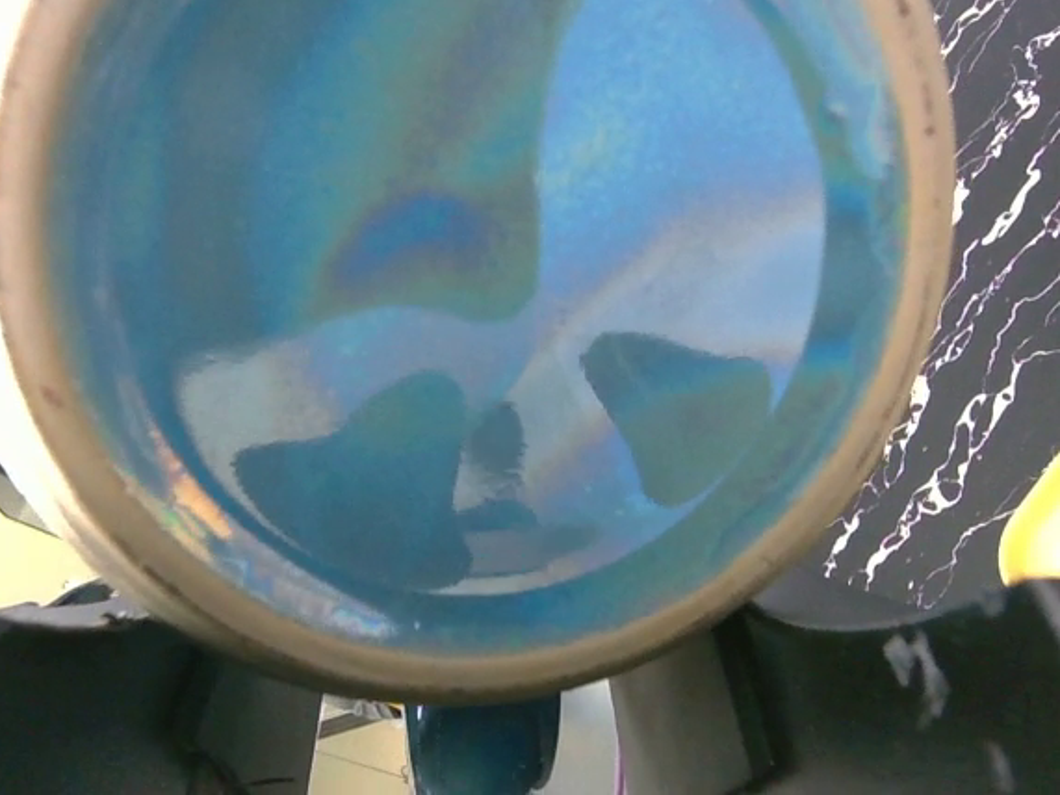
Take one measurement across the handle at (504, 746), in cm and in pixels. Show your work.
Physical size ~ 2.0 cm
Opposite edges: (409, 753), (557, 743)
Size in pixels = sqrt((557 - 409)**2 + (753 - 743)**2) = 148 px
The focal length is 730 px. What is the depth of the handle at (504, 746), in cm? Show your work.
Depth = focal length * physical size / size in pixels = 730 * 2.0 / 148 = 9.9 cm
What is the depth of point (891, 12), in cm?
6.5
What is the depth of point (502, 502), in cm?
6.7
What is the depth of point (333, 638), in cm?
6.3
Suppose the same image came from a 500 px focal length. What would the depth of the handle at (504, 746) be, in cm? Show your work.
Depth = focal length * physical size / size in pixels = 500 * 2.0 / 148 = 6.8 cm
